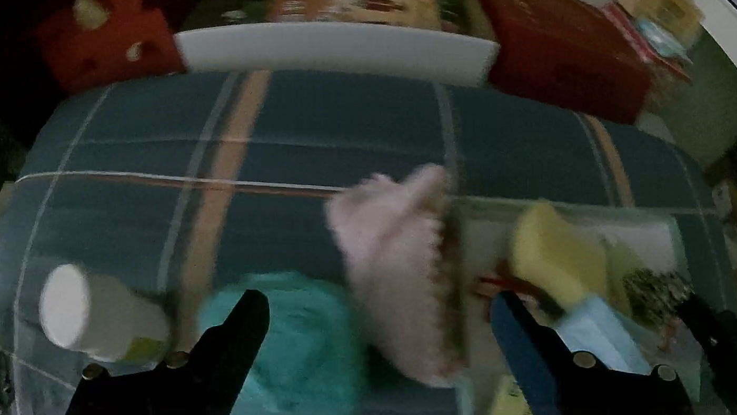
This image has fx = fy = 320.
Do you know how wide the pink fluffy cloth @ (386,224) is, in mm? Answer in a sentence.
The pink fluffy cloth @ (386,224) measures 74 mm across.
distance from the pink fluffy cloth @ (386,224) to the yellow sponge @ (556,258), in mm? Answer in a sentence.
In the real scene, the pink fluffy cloth @ (386,224) and the yellow sponge @ (556,258) are separated by 120 mm, point to point.
